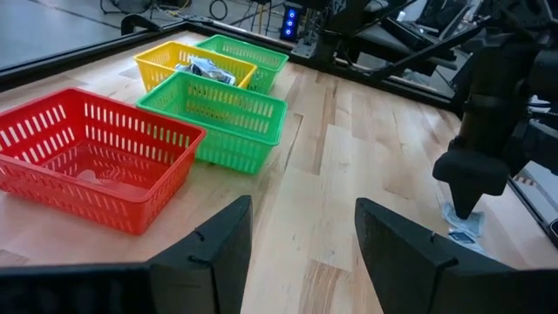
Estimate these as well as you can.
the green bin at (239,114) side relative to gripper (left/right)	left
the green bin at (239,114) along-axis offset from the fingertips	29.1 cm
